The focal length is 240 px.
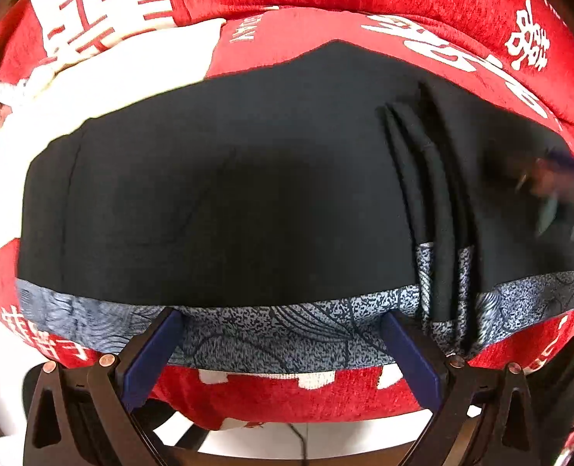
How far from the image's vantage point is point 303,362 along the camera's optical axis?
105 mm

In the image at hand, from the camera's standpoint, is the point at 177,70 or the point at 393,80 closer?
the point at 393,80

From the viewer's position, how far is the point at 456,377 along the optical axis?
0.166ft

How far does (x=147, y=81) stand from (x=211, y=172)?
0.193 metres

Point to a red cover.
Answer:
(317, 24)

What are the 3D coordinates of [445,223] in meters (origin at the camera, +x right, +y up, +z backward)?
(0.077, 0.005, -0.097)

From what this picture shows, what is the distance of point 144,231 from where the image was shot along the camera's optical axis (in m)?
0.116

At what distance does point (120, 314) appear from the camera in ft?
0.356

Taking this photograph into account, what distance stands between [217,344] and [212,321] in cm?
1.3

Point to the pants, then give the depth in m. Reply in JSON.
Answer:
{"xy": [221, 209], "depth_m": 0.116}

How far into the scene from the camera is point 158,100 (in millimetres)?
135

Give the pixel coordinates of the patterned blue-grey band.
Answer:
(298,344)

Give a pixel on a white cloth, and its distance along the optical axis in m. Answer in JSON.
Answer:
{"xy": [104, 81], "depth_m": 0.201}

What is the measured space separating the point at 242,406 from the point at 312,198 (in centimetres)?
13.0

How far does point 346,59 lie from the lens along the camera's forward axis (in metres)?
0.129

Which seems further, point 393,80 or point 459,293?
point 393,80

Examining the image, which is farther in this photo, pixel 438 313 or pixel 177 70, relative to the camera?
pixel 177 70

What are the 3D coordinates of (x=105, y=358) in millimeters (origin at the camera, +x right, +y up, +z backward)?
(-66, -46, -59)

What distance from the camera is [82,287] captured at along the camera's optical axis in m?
0.112

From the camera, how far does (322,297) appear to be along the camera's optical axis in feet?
0.338

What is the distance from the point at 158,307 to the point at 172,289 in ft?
0.047
